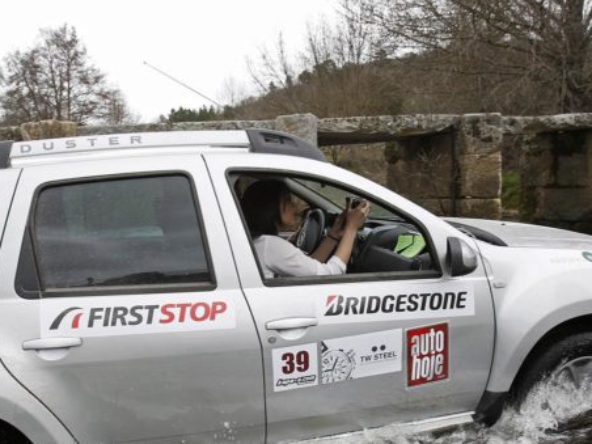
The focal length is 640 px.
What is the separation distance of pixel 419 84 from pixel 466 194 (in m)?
7.30

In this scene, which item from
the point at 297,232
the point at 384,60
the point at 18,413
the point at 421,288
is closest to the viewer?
the point at 18,413

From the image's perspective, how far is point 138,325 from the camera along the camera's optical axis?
267 cm

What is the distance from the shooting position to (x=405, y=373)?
3.07m

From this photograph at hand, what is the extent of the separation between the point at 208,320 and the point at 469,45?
12121 millimetres

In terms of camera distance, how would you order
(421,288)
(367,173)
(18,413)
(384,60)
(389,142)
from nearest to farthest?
(18,413), (421,288), (389,142), (367,173), (384,60)

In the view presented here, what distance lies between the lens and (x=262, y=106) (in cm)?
1954

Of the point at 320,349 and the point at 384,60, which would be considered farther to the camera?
the point at 384,60

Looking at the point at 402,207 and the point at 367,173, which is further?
the point at 367,173

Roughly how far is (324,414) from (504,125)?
6.89 meters

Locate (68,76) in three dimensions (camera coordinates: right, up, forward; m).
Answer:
(-10.83, 6.79, 30.76)

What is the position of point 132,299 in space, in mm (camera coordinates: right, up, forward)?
(-703, -335, 2698)

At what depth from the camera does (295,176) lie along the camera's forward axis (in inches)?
124

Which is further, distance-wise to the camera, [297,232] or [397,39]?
[397,39]

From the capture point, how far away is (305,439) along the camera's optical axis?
296 cm

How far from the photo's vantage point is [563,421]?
3.48 metres

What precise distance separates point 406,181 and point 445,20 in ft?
18.6

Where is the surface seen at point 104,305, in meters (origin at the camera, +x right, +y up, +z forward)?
(-0.82, -0.36, 2.65)

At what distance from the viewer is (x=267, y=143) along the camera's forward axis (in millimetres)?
3319

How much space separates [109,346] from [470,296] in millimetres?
1744

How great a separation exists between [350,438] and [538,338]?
110 centimetres

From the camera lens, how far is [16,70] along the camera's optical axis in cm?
2977

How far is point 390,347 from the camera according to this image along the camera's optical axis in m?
3.04
